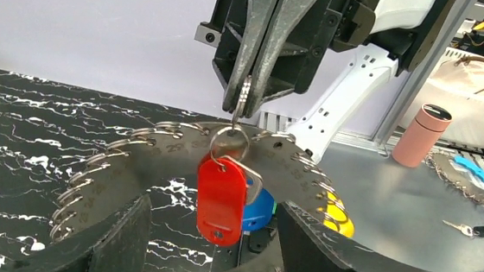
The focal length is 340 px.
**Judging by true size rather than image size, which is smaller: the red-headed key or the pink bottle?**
the red-headed key

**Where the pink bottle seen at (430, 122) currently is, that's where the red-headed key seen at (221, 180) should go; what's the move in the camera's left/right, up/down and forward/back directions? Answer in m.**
right 0.433 m, up 0.094 m, forward 0.539 m

